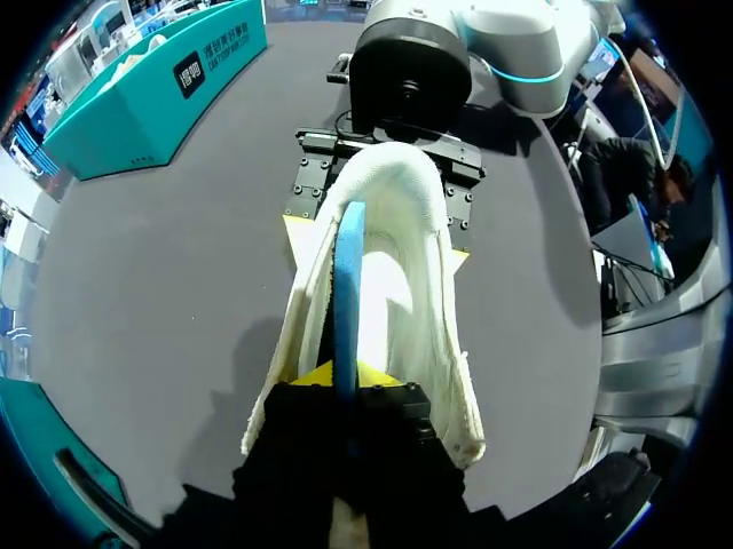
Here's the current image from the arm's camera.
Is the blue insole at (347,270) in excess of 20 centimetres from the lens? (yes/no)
no
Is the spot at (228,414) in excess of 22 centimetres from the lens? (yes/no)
no
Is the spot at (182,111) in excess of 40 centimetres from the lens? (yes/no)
no
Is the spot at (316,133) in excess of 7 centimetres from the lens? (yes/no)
yes
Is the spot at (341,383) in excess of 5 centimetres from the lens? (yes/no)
yes
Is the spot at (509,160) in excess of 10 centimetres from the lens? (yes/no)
yes
